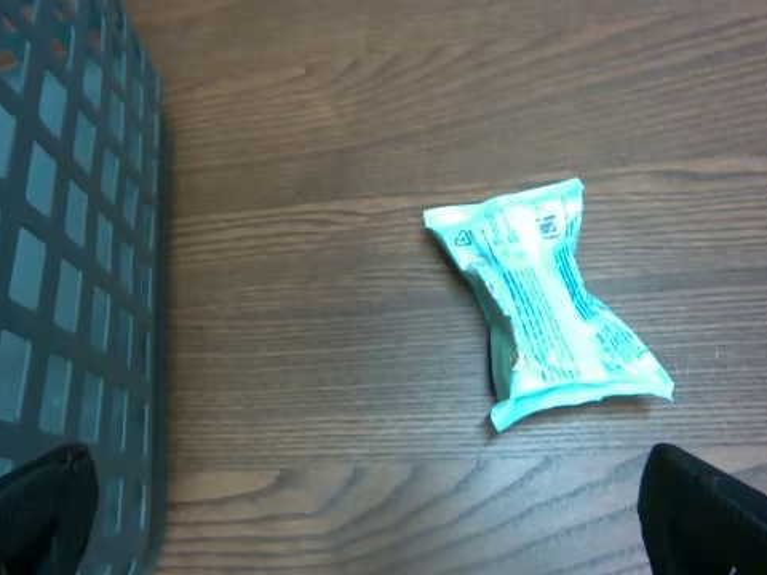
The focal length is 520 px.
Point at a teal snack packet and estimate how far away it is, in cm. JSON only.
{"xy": [571, 358], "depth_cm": 23.5}
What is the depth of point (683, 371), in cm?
25.9
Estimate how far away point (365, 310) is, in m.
0.30
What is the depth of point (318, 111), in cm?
36.3
